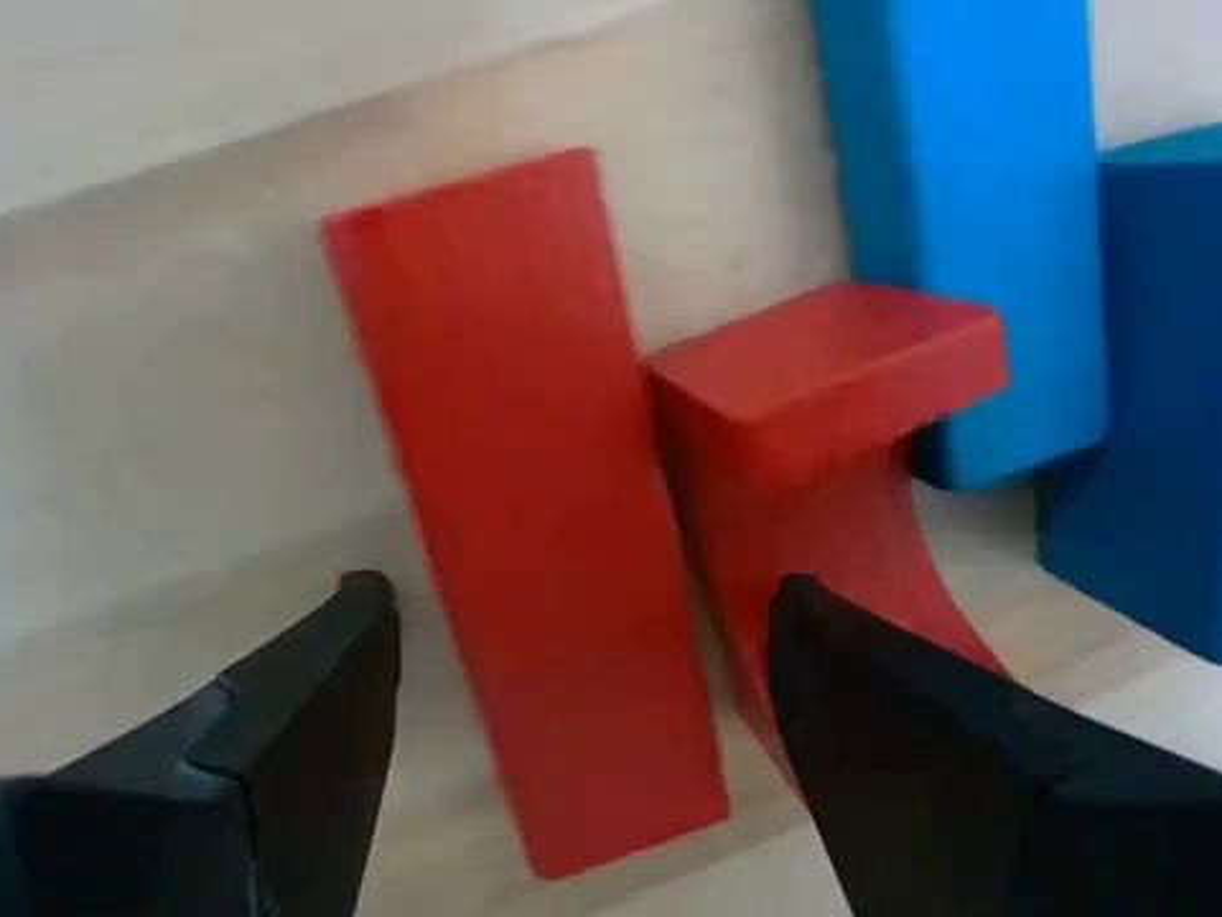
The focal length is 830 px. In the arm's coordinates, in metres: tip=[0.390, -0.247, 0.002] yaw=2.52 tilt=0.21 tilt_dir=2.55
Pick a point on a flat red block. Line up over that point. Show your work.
Flat red block: pixel (518, 485)
Spot straight below the gripper: (587, 610)
Gap right in the picture ≈ -0.011 m
Gap up in the picture ≈ 0.023 m
Picture right, in the arm's axes = (cos(yaw), sin(yaw)) = (cos(2.52), sin(2.52)) = (-0.813, 0.582)
Picture up, in the arm's axes = (-sin(yaw), cos(yaw)) = (-0.582, -0.813)
Move = gap right × picture right + gap up × picture up = -0.011 × (-0.813, 0.582) + 0.023 × (-0.582, -0.813) = (-0.004, -0.025) m
New position = tip + move = (0.390, -0.247) + (-0.004, -0.025) = (0.386, -0.272) m
Length of the move = √((-0.004)² + (-0.025)²) = 0.025 m
Lined up before the move (within 0.02 m)? 0.025 ≥ 0.02, so no
